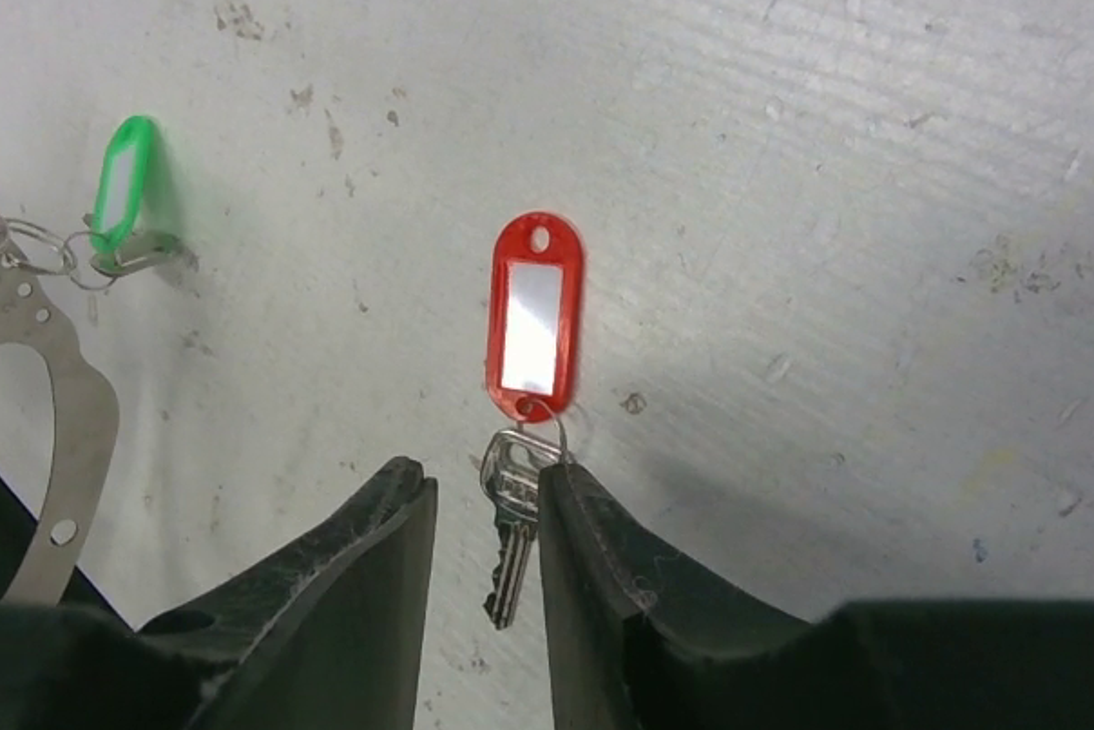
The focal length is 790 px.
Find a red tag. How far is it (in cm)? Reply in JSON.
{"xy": [540, 258], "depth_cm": 18.3}
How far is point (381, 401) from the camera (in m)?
0.217
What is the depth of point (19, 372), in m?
0.321
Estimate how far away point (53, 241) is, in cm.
27.9
